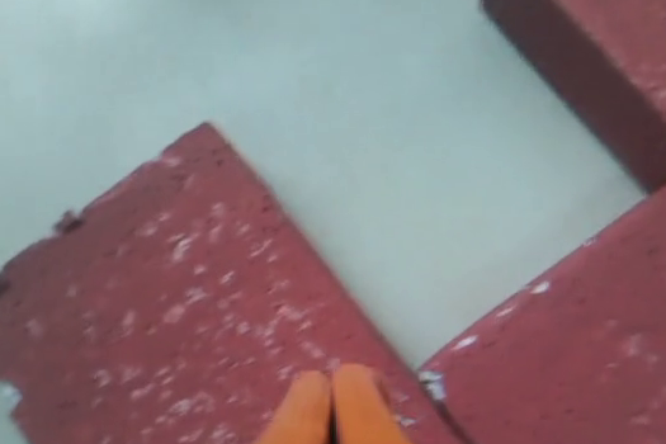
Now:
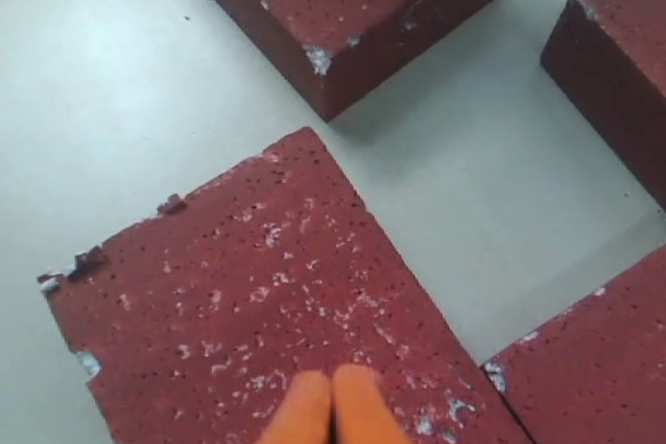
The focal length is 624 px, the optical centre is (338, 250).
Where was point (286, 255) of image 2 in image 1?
[197, 269]
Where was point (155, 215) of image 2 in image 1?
[51, 234]
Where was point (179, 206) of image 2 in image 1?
[75, 223]
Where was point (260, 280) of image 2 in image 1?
[173, 299]
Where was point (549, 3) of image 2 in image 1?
out of view
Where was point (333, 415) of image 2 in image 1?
on the gripper
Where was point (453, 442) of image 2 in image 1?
out of view
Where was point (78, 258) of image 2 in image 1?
out of view
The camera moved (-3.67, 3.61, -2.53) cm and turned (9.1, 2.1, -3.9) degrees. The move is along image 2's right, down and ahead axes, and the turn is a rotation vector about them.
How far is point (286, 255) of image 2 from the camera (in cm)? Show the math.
Match in image 1: (197, 269)
Lens distortion: small
Without the rotation = (197, 269) rotated by (-9.1, -2.1, 3.9) degrees = (166, 359)
Disparity in x = 166 - 286 = -120 px
Pixels from centre = 166 - 338 = -172 px
Depth = (focal length * move right - pixels from centre * move ahead) / disparity = (624 * (-3.67) - (-172) * (-2.53)) / (-120) = (-2290.08 - 435.16) / (-120) = -2725.24 / (-120) = 22.7 cm
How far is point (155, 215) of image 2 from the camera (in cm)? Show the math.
Match in image 1: (51, 234)
Lens distortion: small
Without the rotation = (51, 234) rotated by (-9.1, -2.1, 3.9) degrees = (19, 313)
Disparity in x = 19 - 155 = -136 px
Pixels from centre = 19 - 338 = -319 px
Depth = (focal length * move right - pixels from centre * move ahead) / disparity = (624 * (-3.67) - (-319) * (-2.53)) / (-136) = (-2290.08 - 807.07) / (-136) = -3097.15 / (-136) = 22.8 cm
